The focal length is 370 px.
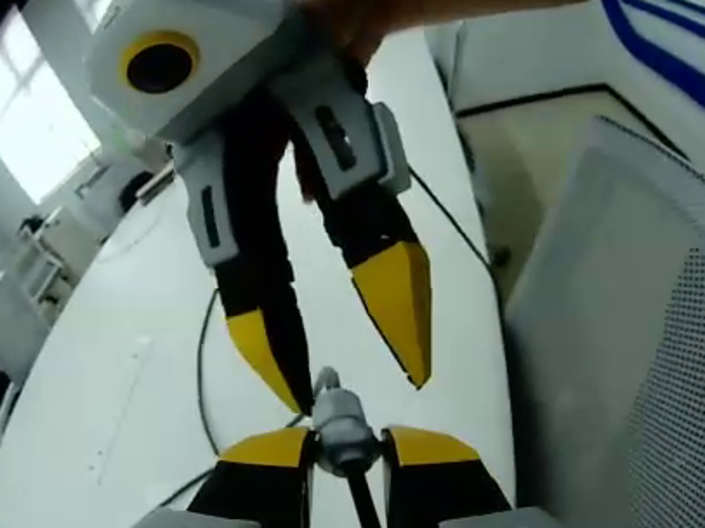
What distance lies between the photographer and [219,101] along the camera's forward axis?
0.424ft

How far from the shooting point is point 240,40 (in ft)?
0.33

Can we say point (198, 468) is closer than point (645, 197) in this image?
No

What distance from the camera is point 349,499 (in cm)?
29.6

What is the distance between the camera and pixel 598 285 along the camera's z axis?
230 mm

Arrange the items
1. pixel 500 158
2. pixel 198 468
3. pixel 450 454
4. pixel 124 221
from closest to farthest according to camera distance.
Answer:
pixel 450 454 → pixel 198 468 → pixel 124 221 → pixel 500 158

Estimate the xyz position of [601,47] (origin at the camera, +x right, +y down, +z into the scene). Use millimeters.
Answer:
(1602, -1379, 1643)

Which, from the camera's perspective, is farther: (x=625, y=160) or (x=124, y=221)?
(x=124, y=221)

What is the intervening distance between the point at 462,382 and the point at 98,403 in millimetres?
618

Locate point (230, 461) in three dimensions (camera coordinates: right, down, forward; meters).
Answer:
(-0.030, 0.049, 0.079)

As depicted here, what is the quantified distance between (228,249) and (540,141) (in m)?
2.06

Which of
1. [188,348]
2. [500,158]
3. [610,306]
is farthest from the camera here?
[500,158]

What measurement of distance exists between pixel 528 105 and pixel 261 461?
2564mm

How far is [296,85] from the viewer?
12.5cm

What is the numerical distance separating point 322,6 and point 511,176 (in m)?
1.75

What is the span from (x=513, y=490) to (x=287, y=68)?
13.29 inches

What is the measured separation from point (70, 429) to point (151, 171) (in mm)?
1278

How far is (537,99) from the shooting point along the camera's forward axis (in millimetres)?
2021

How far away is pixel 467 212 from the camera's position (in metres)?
0.50

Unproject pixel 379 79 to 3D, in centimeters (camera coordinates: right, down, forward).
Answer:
(8.9, -60.1, 108.7)

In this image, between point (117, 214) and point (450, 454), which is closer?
point (450, 454)

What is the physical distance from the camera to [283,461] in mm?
83

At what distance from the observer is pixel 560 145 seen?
1.69 meters
